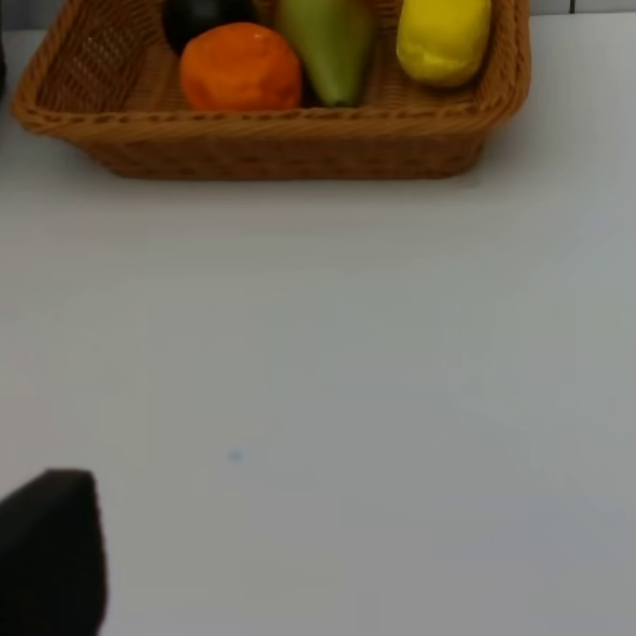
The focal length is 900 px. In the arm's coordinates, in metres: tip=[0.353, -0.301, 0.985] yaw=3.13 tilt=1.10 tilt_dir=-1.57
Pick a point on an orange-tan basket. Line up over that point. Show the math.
Orange-tan basket: pixel (255, 142)
Going straight down, the gripper lands: below the picture
Gap right in the picture ≈ -0.110 m
Gap up in the picture ≈ 0.340 m
Picture right, in the arm's axes = (cos(yaw), sin(yaw)) = (cos(3.13), sin(3.13)) = (-1.000, 0.012)
Picture up, in the arm's axes = (-sin(yaw), cos(yaw)) = (-0.012, -1.000)
Move = gap right · picture right + gap up · picture up = -0.110 · (-1.000, 0.012) + 0.340 · (-0.012, -1.000) = (0.106, -0.341) m
Target = tip + move = (0.353, -0.301) + (0.106, -0.341) = (0.459, -0.642) m
Length of the move = √(0.106² + (-0.341)²) = 0.357 m
Lined up before the move (within 0.02 m)? 0.357 ≥ 0.02, so no
